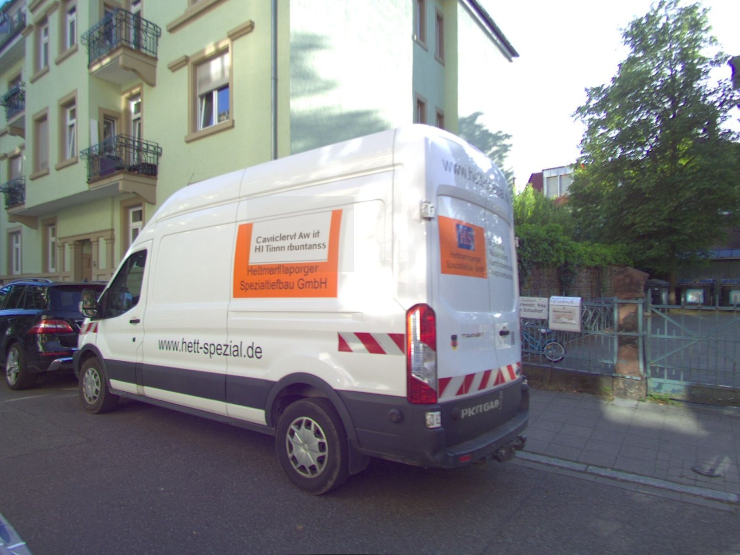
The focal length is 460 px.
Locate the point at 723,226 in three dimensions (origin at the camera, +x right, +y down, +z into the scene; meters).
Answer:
(14.98, -2.12, 20.47)

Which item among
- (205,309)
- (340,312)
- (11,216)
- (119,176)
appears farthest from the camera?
(11,216)

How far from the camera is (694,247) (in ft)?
64.8

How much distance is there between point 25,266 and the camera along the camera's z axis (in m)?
18.4

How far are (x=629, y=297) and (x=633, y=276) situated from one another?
0.85 feet

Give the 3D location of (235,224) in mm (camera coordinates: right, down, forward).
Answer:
(-1224, -467, 4125)

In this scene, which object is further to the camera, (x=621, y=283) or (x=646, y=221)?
(x=646, y=221)

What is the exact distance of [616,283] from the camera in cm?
608

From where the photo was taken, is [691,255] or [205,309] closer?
[205,309]

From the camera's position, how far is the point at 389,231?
319 centimetres

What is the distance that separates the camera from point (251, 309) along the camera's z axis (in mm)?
3865

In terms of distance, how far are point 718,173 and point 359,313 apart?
2025cm

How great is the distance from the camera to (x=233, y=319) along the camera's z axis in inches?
156

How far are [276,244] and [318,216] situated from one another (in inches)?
19.1

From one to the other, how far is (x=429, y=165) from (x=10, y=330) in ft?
24.0

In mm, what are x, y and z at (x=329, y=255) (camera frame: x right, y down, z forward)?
(-310, -162, 3455)

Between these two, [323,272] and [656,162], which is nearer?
[323,272]

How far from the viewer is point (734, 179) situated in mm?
18366

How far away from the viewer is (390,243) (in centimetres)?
317

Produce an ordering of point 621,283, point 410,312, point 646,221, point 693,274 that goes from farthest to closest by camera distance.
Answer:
point 693,274 → point 646,221 → point 621,283 → point 410,312

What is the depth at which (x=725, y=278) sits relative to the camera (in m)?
24.3

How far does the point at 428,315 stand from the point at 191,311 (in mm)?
2482

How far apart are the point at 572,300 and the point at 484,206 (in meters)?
3.21
